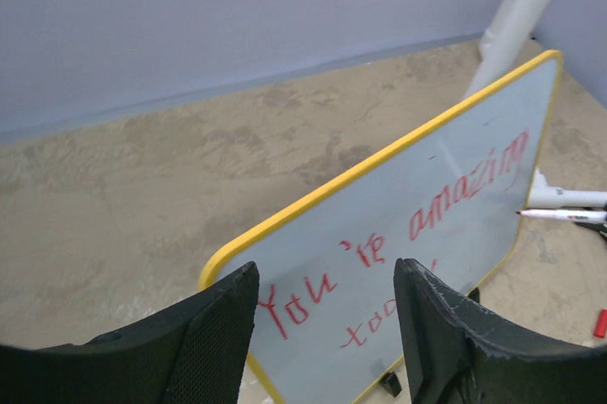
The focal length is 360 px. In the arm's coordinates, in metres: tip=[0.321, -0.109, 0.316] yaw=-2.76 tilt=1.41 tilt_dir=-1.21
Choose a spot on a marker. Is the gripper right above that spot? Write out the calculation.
Marker: at (586, 216)
Spot straight below the gripper: (314, 340)
Offset right in the picture ≈ 0.224 m
Offset up in the picture ≈ 0.097 m
Picture right, in the arm's axes = (cos(yaw), sin(yaw)) = (cos(-2.76), sin(-2.76)) = (-0.928, -0.372)
Picture up, in the arm's axes = (-sin(yaw), cos(yaw)) = (0.372, -0.928)
Move = offset right × picture right + offset up × picture up = 0.224 × (-0.928, -0.372) + 0.097 × (0.372, -0.928) = (-0.172, -0.173) m
New position = tip + move = (0.321, -0.109) + (-0.172, -0.173) = (0.149, -0.282) m
Length of the move = √((-0.172)² + (-0.173)²) = 0.244 m
Lined up (within 0.02 m)? 0.244 ≥ 0.02, so no
